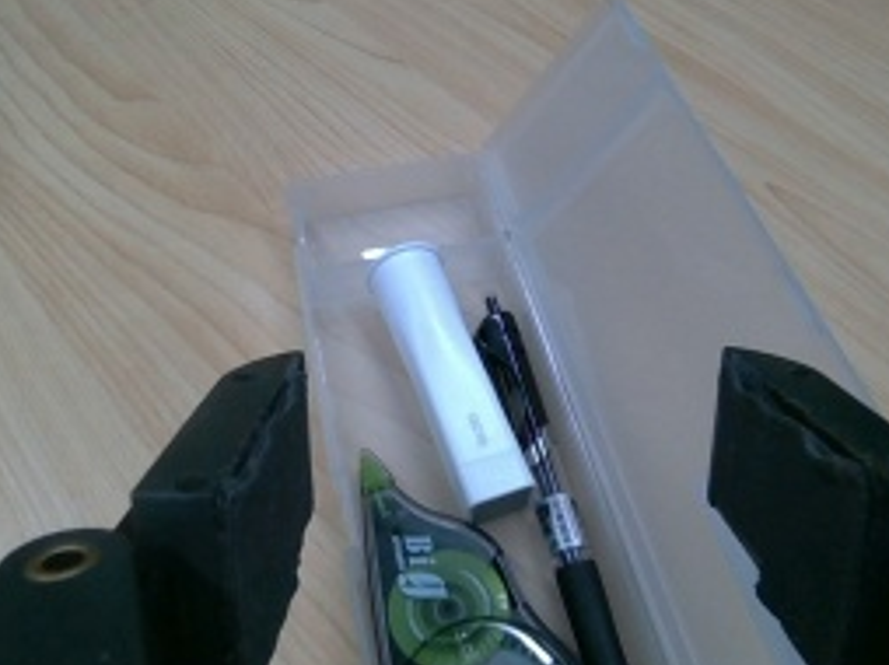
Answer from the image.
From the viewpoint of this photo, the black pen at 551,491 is 21.8 cm away.
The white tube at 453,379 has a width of 2.1 cm.
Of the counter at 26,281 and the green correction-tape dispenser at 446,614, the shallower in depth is the green correction-tape dispenser.
